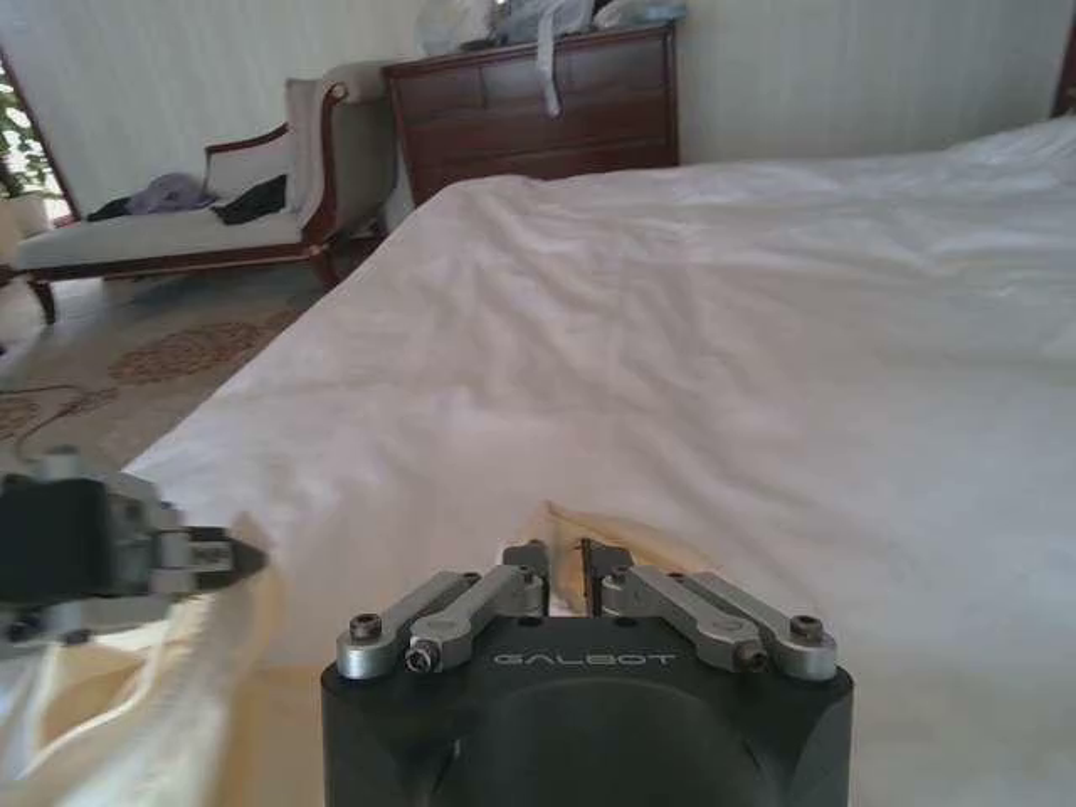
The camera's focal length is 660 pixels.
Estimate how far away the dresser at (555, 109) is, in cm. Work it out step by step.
Real size ≈ 113.9 cm
Edges: (399, 133), (675, 92)
Size in the image = sqrt((675 - 399)^2 + (133 - 92)^2) = 279 px
Distance = focal length * real size / size in the image = 660 * 113.9 / 279 = 269.4 cm
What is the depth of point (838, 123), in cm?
294.0
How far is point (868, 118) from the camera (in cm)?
291.0
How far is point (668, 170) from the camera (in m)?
1.284
